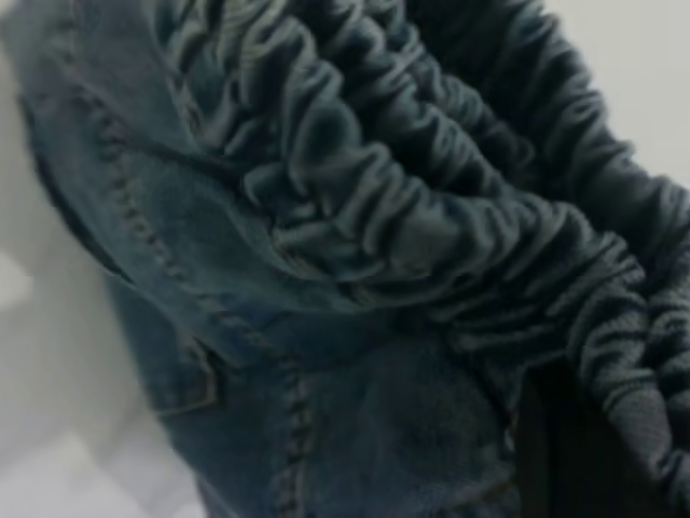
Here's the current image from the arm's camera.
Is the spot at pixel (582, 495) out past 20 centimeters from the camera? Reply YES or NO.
NO

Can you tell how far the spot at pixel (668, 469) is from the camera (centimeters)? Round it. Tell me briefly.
The camera is separated from the spot at pixel (668, 469) by 10 centimeters.

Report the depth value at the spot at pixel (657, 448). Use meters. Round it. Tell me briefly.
The z-distance from the camera to the spot at pixel (657, 448) is 0.10 meters.

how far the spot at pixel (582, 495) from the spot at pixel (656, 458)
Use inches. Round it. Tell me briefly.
Straight-line distance, the spot at pixel (582, 495) to the spot at pixel (656, 458): 1 inch.

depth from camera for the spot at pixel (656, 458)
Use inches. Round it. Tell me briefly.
The spot at pixel (656, 458) has a depth from the camera of 4 inches.

